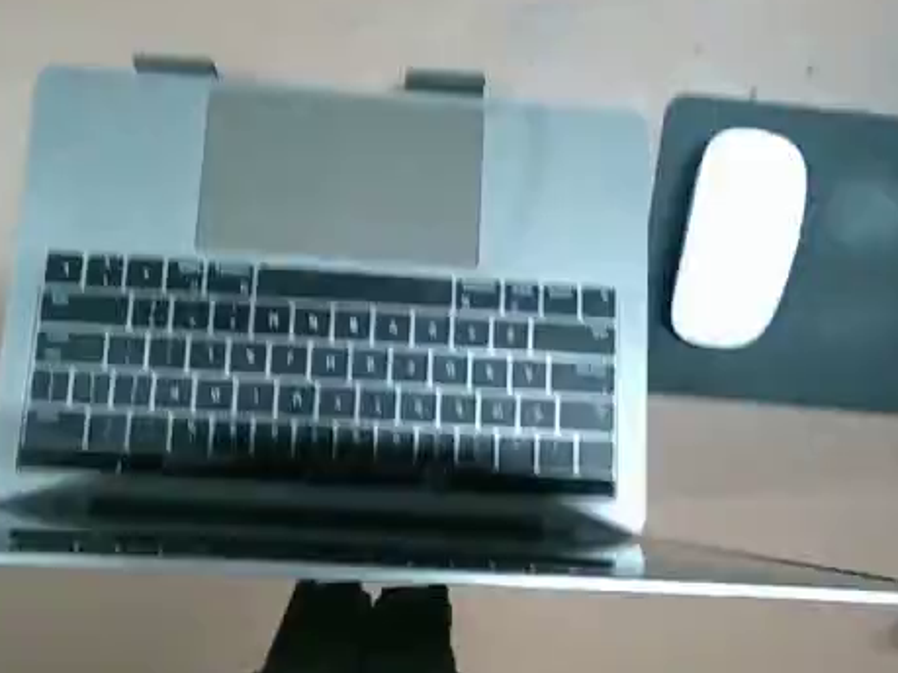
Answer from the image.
**Question:** Width across the white mouse located at column 746, row 222, please. (Unit: cm) Reply in plain English.
**Answer:** About 5.8 cm across.

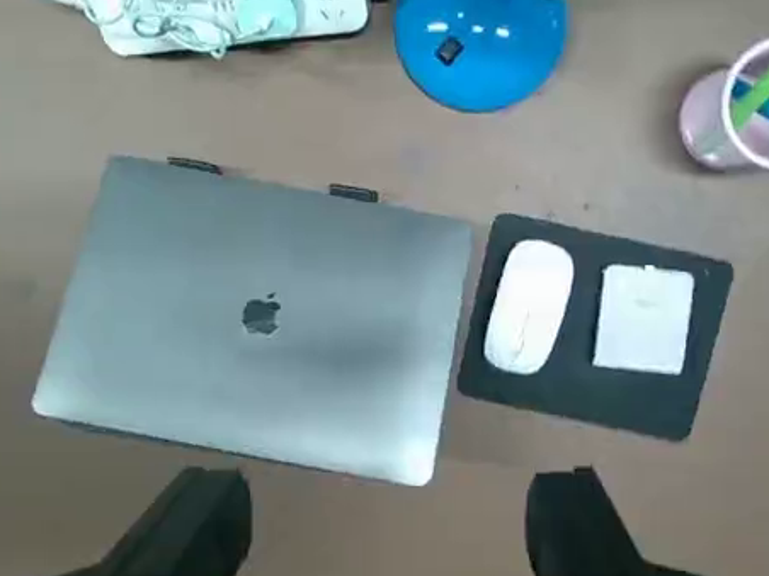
**Question:** Width across the silver laptop located at column 244, row 315, please. (Unit: cm) Reply in plain English.
**Answer:** About 20.9 cm across.

